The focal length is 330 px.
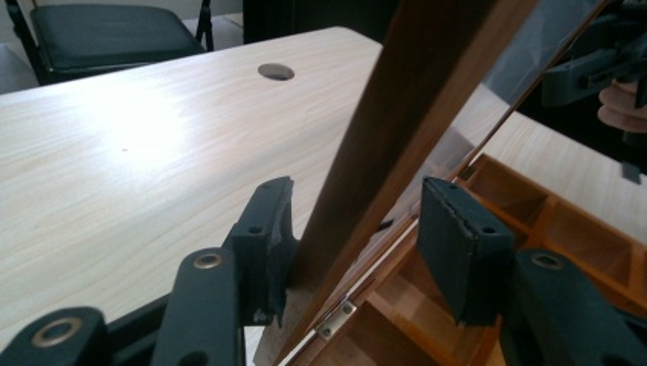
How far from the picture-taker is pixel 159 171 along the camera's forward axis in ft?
0.922

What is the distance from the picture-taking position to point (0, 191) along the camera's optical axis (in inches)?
9.41

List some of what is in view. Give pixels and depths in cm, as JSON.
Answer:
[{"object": "tabletop", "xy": [130, 124], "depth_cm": 31.7}]

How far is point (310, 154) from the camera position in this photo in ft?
1.098

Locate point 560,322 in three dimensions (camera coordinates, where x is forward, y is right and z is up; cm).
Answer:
(4.9, 3.6, -2.1)

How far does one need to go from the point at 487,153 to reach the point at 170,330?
1.385 feet

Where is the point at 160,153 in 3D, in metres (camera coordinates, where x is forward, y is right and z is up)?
(0.297, -0.147, 0.027)

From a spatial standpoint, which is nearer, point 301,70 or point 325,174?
point 325,174

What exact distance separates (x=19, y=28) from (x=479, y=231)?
1187 millimetres

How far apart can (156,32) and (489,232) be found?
1140mm

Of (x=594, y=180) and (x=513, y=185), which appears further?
(x=594, y=180)

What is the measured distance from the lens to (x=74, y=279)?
8.05 inches

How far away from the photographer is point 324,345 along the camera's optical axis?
158 mm

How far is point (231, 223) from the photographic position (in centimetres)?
25.7

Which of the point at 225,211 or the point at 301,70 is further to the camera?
the point at 301,70

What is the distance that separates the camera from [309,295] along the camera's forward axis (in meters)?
0.077

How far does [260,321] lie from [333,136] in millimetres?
300

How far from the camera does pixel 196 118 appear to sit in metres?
0.343
